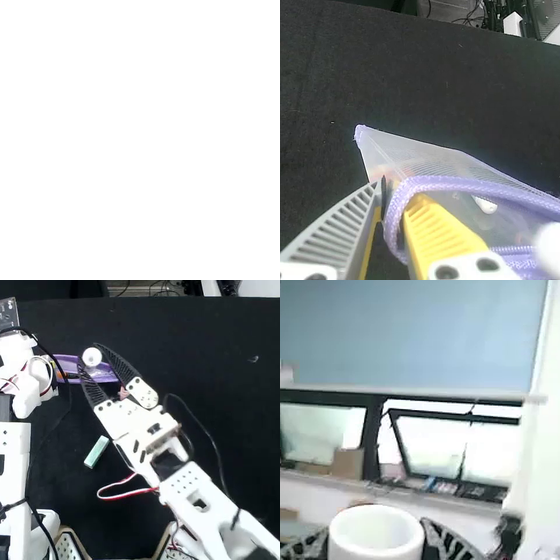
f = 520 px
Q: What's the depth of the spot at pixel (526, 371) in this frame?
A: The camera depth at the spot at pixel (526, 371) is 6 feet.
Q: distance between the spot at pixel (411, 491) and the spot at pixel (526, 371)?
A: Taking depth into account, the spot at pixel (411, 491) and the spot at pixel (526, 371) are 2 feet apart.
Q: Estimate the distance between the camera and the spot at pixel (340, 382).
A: In this image, the depth of the spot at pixel (340, 382) is roughly 8 feet.
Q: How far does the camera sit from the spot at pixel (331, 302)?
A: The z-distance from the camera to the spot at pixel (331, 302) is 9 feet.
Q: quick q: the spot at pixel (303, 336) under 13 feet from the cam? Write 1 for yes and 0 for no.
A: 1
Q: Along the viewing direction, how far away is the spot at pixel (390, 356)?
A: The camera is separated from the spot at pixel (390, 356) by 8 feet.
